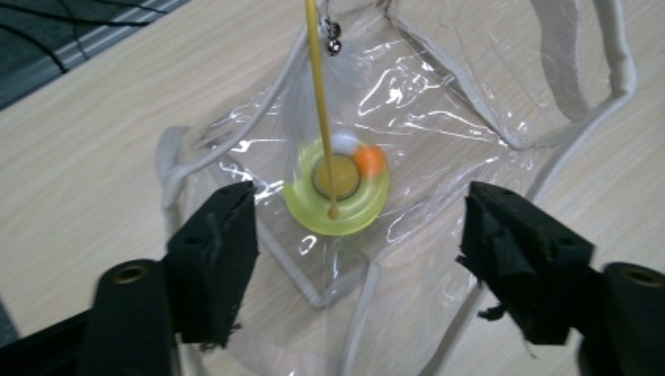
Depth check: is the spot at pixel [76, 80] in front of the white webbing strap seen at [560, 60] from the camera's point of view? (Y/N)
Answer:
N
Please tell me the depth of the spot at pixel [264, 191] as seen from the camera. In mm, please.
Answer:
316 mm
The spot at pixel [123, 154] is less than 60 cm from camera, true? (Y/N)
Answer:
Y
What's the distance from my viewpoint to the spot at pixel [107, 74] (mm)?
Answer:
337 mm
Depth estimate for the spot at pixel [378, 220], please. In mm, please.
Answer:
315 mm
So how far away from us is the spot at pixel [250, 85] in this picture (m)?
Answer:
0.339 m
